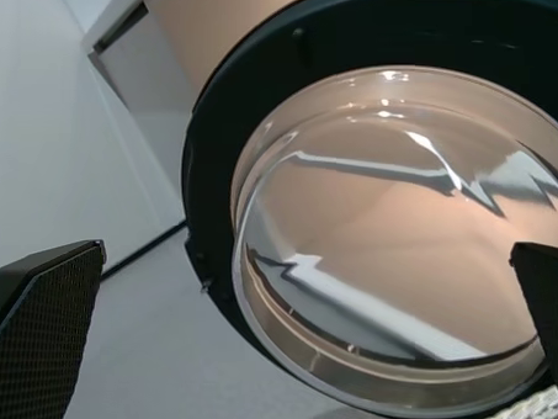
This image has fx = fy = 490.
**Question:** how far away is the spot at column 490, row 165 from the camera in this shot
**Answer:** 0.320m.

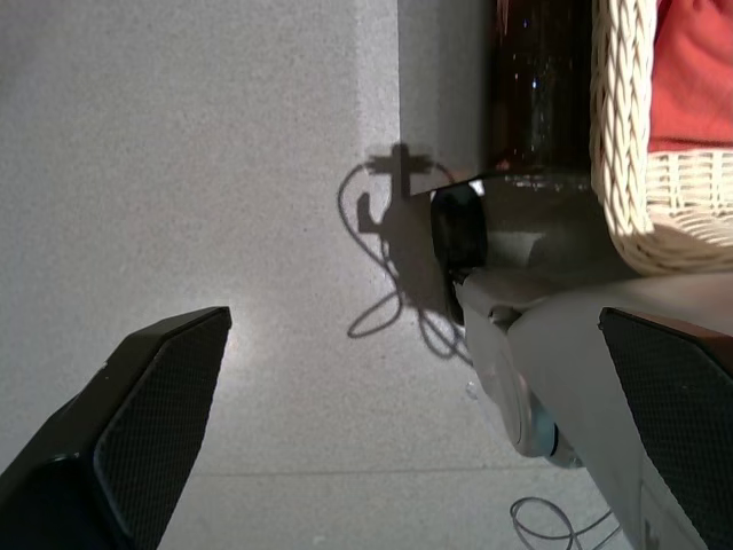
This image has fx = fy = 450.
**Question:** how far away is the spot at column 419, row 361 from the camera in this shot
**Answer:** 0.597m.

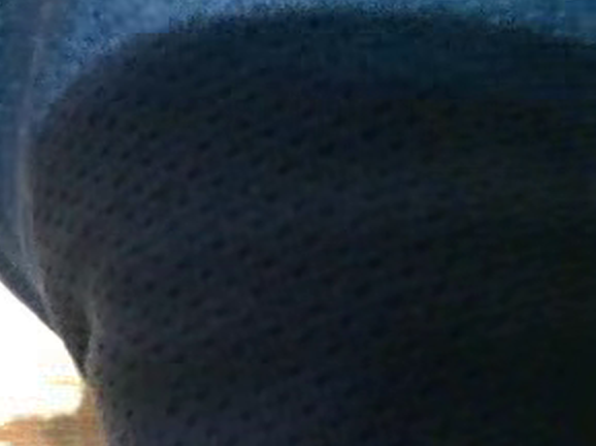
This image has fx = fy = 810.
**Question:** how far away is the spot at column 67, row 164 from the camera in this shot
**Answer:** 0.069m.

